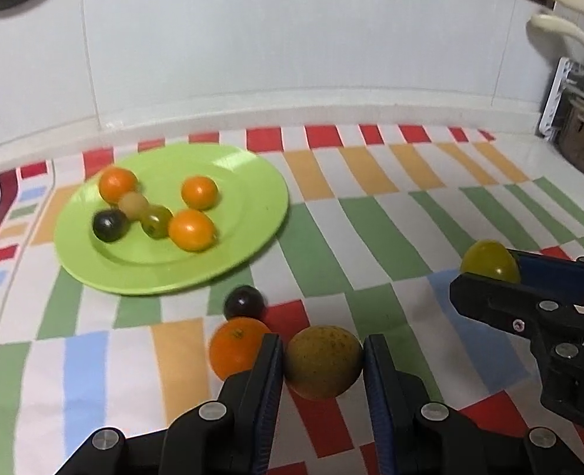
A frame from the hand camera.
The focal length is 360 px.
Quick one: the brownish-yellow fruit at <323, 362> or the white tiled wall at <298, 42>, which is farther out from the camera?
The white tiled wall.
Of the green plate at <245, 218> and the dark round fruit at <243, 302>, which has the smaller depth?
The dark round fruit.
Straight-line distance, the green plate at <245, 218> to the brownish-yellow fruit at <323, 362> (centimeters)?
21.2 centimeters.
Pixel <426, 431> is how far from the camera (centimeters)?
6.7 centimeters.
